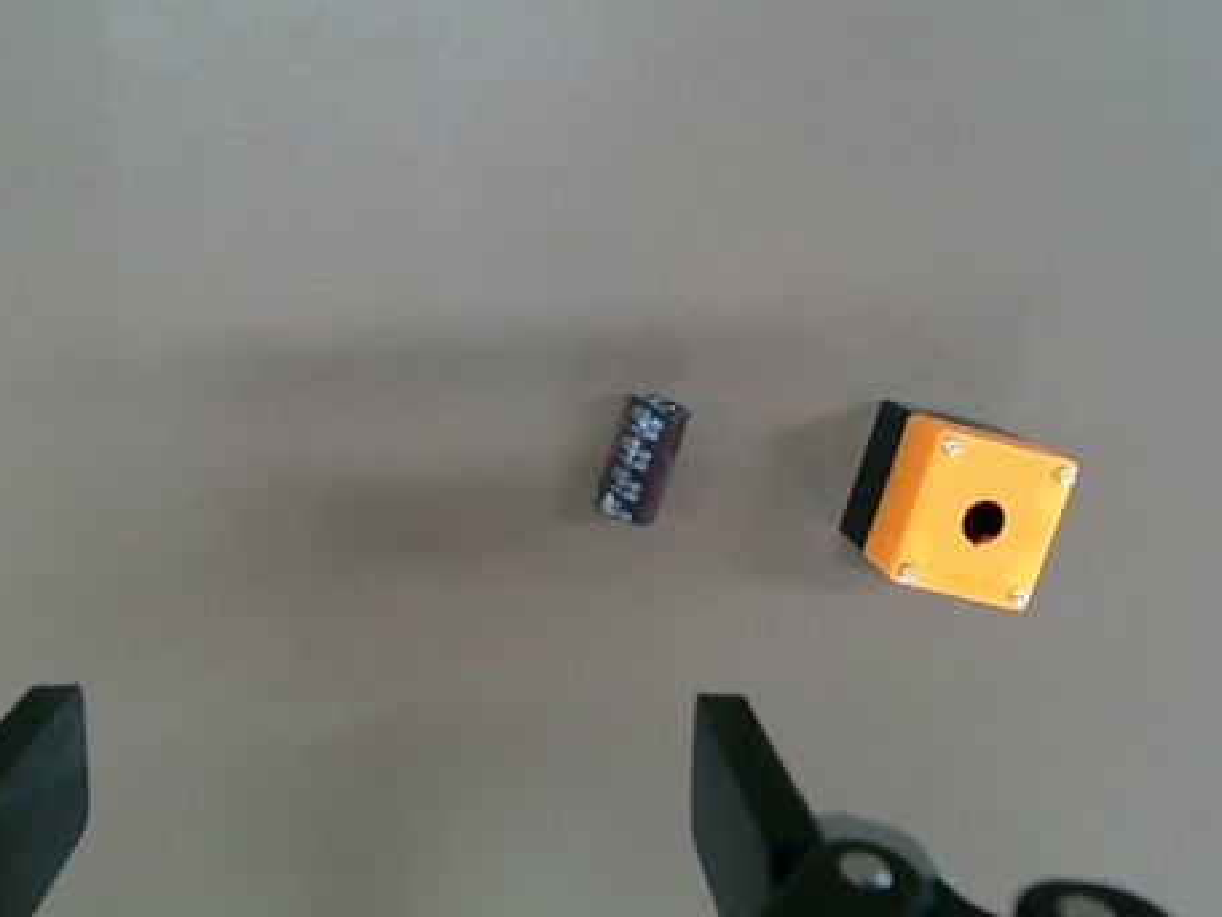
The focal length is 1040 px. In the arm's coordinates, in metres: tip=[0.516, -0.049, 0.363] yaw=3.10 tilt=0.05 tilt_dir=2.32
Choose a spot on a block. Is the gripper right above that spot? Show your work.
Block: at (958, 500)
Spot straight below the gripper: (412, 349)
Offset right in the image ~ 0.259 m
Offset up in the image ~ -0.068 m
Image right, in the arm's axes = (cos(yaw), sin(yaw)) = (cos(3.10), sin(3.10)) = (-0.999, 0.042)
Image up, in the arm's axes = (-sin(yaw), cos(yaw)) = (-0.042, -0.999)
Move = offset right * image right + offset up * image up = 0.259 * (-0.999, 0.042) + (-0.068) * (-0.042, -0.999) = (-0.256, 0.079) m
Goal = tip + move = (0.516, -0.049) + (-0.256, 0.079) = (0.260, 0.030) m
Distance to move = sqrt((-0.256)**2 + 0.079**2) = 0.268 m
Lined up (within 0.02 m)? 0.268 >= 0.02, so no
